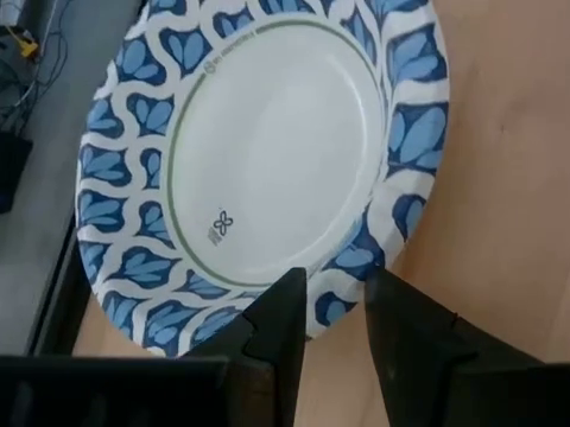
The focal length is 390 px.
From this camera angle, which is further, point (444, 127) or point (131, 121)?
point (131, 121)

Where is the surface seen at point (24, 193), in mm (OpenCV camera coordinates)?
(-1472, -110, 2225)

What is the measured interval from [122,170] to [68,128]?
2217 millimetres

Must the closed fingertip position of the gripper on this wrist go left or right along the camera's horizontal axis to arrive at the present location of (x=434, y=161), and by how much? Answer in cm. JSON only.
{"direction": "right", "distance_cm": 2.5}

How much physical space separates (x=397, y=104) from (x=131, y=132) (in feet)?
0.491

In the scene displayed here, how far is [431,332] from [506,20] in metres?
0.128

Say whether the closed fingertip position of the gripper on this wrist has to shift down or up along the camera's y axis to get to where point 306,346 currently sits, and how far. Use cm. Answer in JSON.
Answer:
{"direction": "down", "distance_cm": 3.5}

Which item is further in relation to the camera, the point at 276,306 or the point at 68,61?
the point at 68,61

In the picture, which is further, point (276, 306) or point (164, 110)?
point (164, 110)

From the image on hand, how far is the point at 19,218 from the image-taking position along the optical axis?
86.73 inches

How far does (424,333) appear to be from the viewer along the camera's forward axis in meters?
0.065

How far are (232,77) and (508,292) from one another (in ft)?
0.522

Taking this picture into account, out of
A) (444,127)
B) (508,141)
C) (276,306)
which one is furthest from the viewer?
(508,141)

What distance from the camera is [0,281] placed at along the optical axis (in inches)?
85.85

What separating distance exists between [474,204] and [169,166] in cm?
15.5

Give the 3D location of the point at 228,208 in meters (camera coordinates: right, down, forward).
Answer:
(-0.028, -0.003, 0.193)

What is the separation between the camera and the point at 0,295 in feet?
7.055

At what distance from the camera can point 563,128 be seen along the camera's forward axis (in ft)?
0.394

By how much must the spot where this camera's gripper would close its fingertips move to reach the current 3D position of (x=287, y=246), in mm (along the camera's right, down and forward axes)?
(-14, -6, 61)

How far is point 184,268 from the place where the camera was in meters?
0.190

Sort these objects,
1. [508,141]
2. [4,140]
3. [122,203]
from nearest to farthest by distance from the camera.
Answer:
1. [508,141]
2. [122,203]
3. [4,140]

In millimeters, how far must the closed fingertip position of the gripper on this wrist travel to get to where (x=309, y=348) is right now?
59

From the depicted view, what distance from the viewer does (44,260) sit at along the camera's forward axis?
1970mm

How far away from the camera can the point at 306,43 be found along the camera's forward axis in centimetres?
17.6

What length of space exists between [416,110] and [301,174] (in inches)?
2.83

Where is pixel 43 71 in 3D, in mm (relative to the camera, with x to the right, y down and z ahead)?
(-1473, -866, 2401)

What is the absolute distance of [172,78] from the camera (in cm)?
20.8
